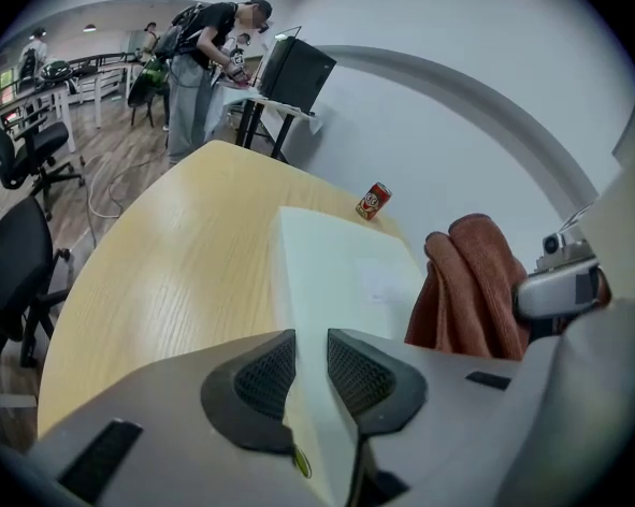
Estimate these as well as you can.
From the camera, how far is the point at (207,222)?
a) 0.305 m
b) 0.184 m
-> b)
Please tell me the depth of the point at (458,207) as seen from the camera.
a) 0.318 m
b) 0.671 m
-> b)
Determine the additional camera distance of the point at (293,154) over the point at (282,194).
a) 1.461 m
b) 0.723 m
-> a)
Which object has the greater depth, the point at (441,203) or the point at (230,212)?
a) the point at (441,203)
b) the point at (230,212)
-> a)
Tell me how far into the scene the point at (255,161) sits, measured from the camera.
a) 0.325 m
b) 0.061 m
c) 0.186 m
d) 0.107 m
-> a)
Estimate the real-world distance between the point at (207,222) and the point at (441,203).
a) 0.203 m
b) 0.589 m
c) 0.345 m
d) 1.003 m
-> d)
